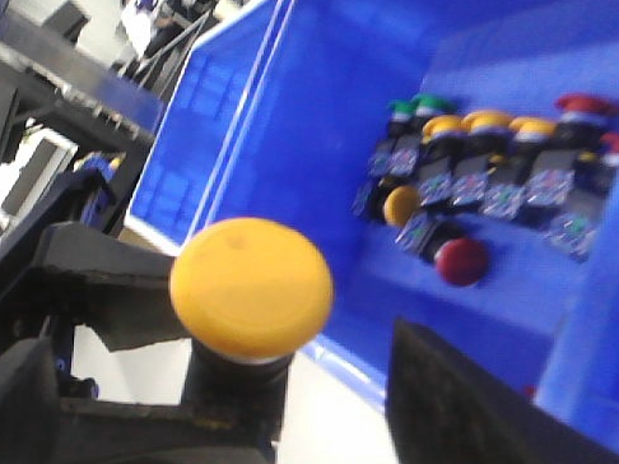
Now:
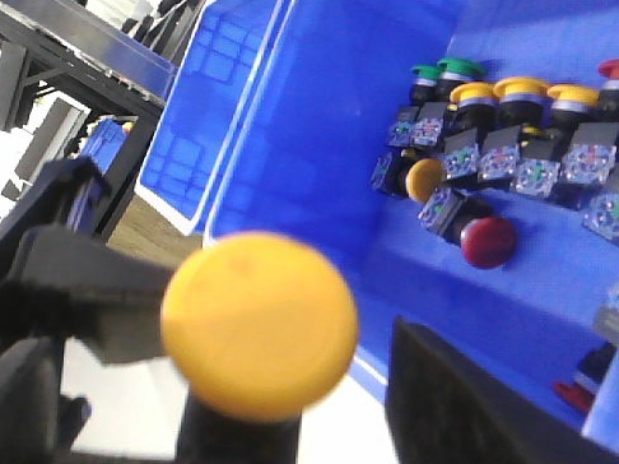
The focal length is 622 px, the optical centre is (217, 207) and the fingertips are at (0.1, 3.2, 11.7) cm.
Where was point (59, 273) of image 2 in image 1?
[76, 260]
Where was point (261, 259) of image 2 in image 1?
[252, 236]
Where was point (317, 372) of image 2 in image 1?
[301, 322]
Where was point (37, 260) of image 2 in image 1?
[57, 250]
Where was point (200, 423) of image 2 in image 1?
[201, 379]
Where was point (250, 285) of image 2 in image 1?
[244, 255]
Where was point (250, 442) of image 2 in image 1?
[243, 399]
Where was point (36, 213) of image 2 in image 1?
[52, 215]
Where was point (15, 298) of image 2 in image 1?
[38, 283]
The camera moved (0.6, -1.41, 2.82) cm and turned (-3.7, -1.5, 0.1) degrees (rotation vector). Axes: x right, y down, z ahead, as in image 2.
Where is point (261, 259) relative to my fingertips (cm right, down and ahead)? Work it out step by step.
Match in image 1: (252, 236)
Lens distortion: small
Without the rotation = (252, 236) rotated by (3.7, 1.5, -0.1) degrees = (268, 196)
Parallax in y = 196 - 259 = -63 px
Pixels from centre = 196 - 207 = -11 px
Depth = (focal length * move down - pixels from centre * move ahead) / parallax = (622 * (-1.41) - (-11) * 2.82) / (-63) = (-877.02 - (-31.02)) / (-63) = -846 / (-63) = 13.4 cm
Right of the camera = (x - centre x) * depth / focal length = (261 - 217) * 13.4 / 622 = 0.9 cm
Down from the camera = (y - centre y) * depth / focal length = (259 - 207) * 13.4 / 622 = 1.1 cm
From the fingertips = (right, down, depth) - fingertips = (0.9, 1.1, 13.4) - (0.1, 3.2, 11.7) = (0.8, -2.1, 1.7) cm
Would the fingertips close on that exact spot? no
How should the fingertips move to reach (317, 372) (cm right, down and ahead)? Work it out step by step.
Match in image 1: (301, 322)
Lens distortion: small
Without the rotation = (301, 322) rotated by (3.7, 1.5, -0.1) degrees = (317, 281)
Parallax in y = 281 - 372 = -91 px
Pixels from centre = 281 - 207 = 74 px
Depth = (focal length * move down - pixels from centre * move ahead) / parallax = (622 * (-1.41) - 74 * 2.82) / (-91) = (-877.02 - 208.68) / (-91) = -1085.7 / (-91) = 11.9 cm
Right of the camera = (x - centre x) * depth / focal length = (317 - 217) * 11.9 / 622 = 1.9 cm
Down from the camera = (y - centre y) * depth / focal length = (372 - 207) * 11.9 / 622 = 3.2 cm
From the fingertips = (right, down, depth) - fingertips = (1.9, 3.2, 11.9) - (0.1, 3.2, 11.7) = (1.8, 0.0, 0.2) cm
Would the fingertips close on that exact spot? yes
